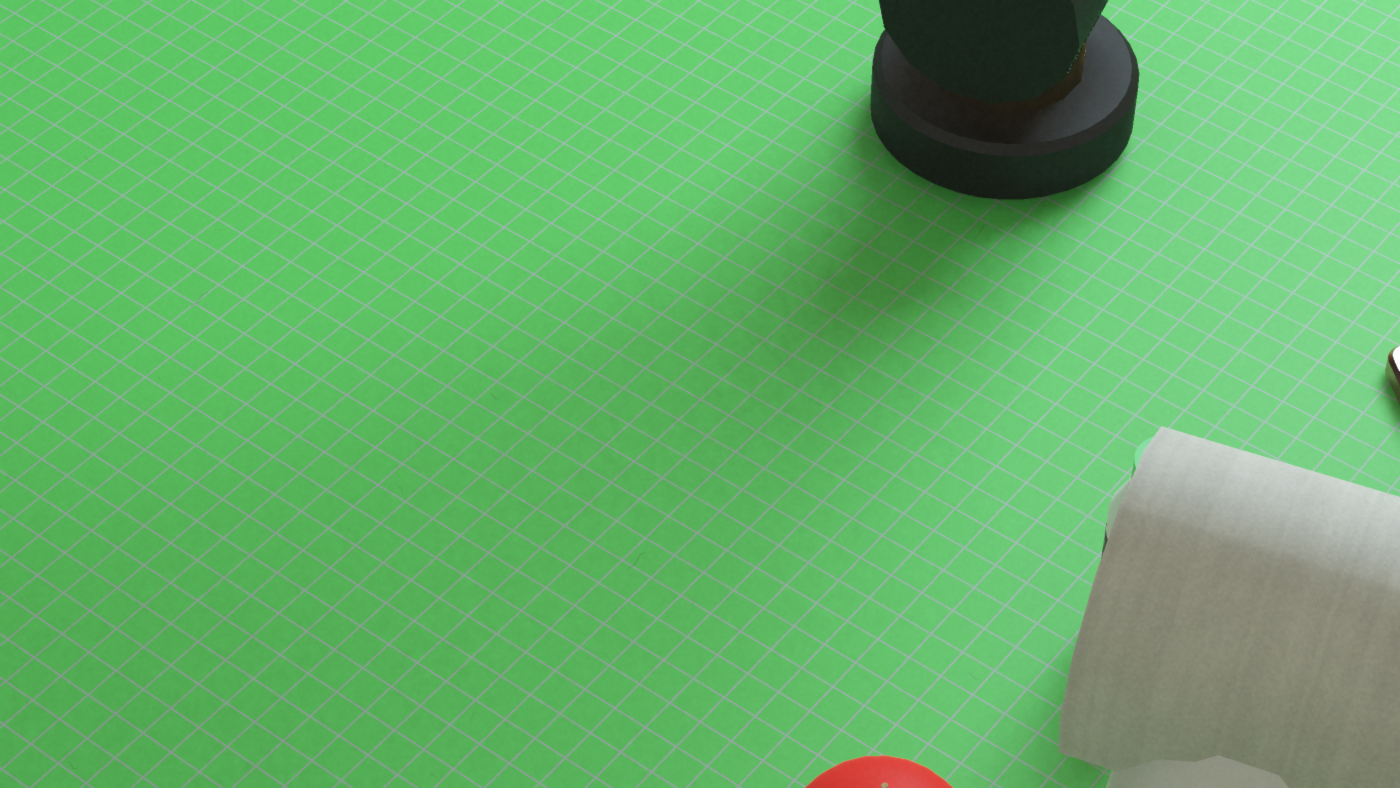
lens-to-pixel (6,178) distance: 1.43 metres
pixel (1035,579) camera depth: 1.25 metres
distance camera to pixel (178,304): 1.37 metres
